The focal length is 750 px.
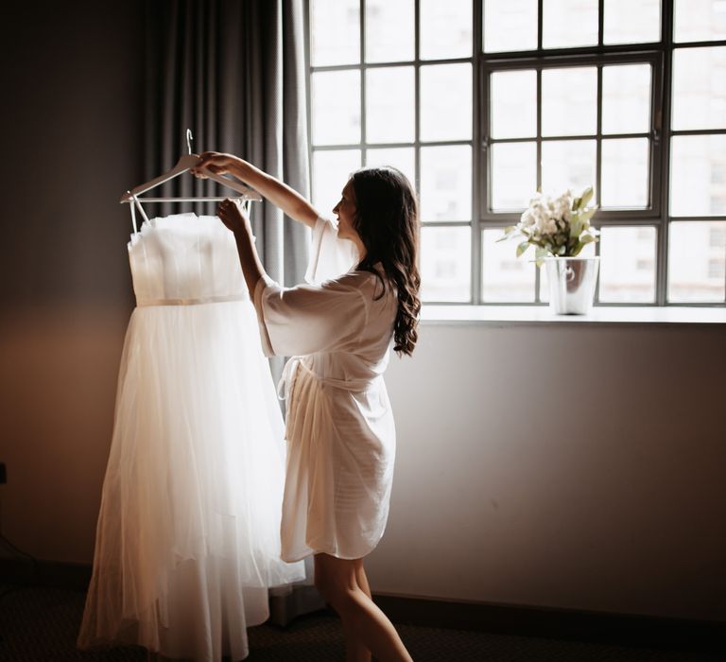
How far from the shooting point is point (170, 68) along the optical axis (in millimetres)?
2402

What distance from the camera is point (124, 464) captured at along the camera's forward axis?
6.61ft

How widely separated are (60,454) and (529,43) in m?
2.24

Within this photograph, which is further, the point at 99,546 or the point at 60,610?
the point at 60,610

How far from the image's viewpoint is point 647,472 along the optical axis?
2336 mm

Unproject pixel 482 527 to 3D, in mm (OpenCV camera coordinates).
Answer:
(390, 640, 2461)

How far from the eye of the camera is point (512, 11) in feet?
8.53

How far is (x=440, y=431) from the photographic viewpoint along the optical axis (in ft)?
8.09

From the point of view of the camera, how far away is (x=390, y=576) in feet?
8.38

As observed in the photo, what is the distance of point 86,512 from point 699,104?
260 cm

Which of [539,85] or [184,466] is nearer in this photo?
[184,466]

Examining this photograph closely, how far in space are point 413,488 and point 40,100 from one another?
6.15 feet

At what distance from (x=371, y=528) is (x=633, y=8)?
6.30ft

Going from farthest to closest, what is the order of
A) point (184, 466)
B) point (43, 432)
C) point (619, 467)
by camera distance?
1. point (43, 432)
2. point (619, 467)
3. point (184, 466)

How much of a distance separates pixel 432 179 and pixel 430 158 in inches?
3.0

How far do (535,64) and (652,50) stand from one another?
0.38 metres

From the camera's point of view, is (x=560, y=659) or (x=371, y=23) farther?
(x=371, y=23)

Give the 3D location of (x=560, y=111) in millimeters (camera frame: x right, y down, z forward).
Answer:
(687, -766, 2629)

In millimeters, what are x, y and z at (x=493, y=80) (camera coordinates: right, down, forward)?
(460, -879, 2652)

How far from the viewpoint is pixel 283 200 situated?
2127mm

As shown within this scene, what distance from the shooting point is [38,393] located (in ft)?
9.16

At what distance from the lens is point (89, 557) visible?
281 centimetres

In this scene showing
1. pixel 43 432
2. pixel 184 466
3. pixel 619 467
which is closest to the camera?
pixel 184 466
